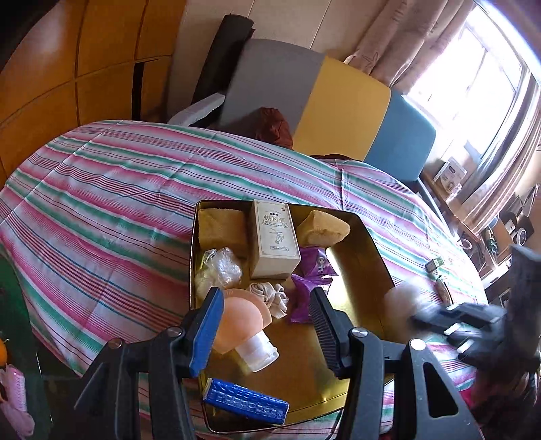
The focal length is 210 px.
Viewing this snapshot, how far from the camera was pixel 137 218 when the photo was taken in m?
0.273

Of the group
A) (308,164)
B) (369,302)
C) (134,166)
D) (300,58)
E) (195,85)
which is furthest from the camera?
(195,85)

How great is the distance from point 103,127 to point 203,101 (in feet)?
1.406

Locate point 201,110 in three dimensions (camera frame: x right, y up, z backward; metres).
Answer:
(-0.233, 0.453, -0.630)

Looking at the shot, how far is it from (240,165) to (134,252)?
279 millimetres

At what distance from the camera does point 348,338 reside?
0.244ft

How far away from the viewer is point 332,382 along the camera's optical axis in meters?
0.202

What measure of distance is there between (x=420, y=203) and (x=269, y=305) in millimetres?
591

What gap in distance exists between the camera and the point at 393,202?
1.649 ft

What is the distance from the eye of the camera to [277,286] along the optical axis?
239 millimetres

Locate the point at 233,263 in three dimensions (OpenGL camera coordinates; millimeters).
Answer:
(-39, -32, -241)

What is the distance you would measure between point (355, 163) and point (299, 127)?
0.419 m

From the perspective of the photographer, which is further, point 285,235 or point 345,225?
point 345,225

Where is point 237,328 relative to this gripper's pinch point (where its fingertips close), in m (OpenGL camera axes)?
(-0.028, -0.056, -0.058)

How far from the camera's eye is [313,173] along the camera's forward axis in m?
0.484

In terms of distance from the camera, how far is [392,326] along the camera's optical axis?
24.0 centimetres

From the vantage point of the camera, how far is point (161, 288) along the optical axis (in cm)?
22.4

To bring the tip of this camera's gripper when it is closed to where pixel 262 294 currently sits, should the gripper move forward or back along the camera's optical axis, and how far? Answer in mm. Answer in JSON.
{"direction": "forward", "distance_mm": 93}

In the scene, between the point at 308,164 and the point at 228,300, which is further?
the point at 308,164

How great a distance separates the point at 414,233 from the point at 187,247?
0.574 meters

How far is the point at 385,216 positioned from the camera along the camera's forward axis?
0.473m

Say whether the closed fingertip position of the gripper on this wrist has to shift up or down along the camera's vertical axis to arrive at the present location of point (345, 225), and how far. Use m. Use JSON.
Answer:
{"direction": "up", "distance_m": 0.050}

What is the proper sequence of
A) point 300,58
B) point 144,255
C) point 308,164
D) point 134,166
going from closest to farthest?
point 144,255 → point 134,166 → point 308,164 → point 300,58

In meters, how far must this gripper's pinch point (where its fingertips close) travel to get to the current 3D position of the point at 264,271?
0.117

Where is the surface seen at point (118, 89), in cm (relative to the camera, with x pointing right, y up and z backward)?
(-66.0, 65.4, -57.1)

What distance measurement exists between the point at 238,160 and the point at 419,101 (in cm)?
127.8

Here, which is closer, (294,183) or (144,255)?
(144,255)
